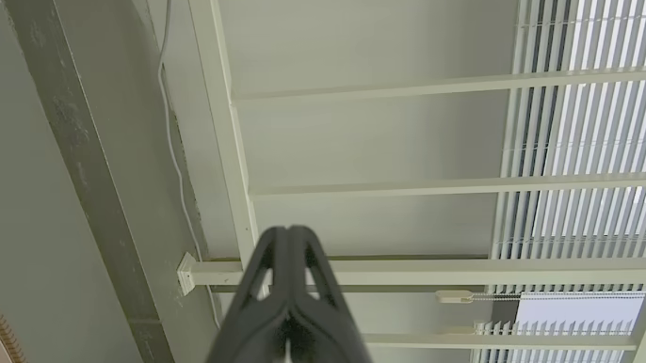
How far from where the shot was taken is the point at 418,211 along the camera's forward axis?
1094 millimetres

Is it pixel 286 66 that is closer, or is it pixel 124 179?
pixel 124 179

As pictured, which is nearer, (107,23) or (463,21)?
(107,23)

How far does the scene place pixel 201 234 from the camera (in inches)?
44.08

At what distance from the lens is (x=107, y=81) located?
715mm

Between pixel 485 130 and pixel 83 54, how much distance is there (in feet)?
2.69

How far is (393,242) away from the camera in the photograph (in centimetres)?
113.2

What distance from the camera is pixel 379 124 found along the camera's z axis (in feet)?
3.48

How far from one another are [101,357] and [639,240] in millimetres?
1123

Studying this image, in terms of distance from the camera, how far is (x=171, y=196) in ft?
3.12

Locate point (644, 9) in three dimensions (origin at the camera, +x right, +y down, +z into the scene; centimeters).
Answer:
(54.7, -29.3, 84.4)

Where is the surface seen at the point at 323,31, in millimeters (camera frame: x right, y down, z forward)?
(-2, -311, 971)

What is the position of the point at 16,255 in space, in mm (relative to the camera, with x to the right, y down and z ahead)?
(-422, 100, 573)

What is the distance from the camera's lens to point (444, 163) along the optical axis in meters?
1.10

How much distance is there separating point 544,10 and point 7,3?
0.86m

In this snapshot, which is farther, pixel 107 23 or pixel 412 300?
pixel 412 300

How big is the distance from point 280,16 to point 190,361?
30.81 inches

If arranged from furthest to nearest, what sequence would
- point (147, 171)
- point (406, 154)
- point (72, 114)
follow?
point (406, 154) → point (147, 171) → point (72, 114)

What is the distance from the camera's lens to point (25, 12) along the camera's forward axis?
59.0cm

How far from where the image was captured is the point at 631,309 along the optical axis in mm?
1075

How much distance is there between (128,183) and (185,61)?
0.33 metres

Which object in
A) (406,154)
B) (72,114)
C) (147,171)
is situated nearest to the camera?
(72,114)

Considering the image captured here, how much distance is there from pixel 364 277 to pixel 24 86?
0.71 meters
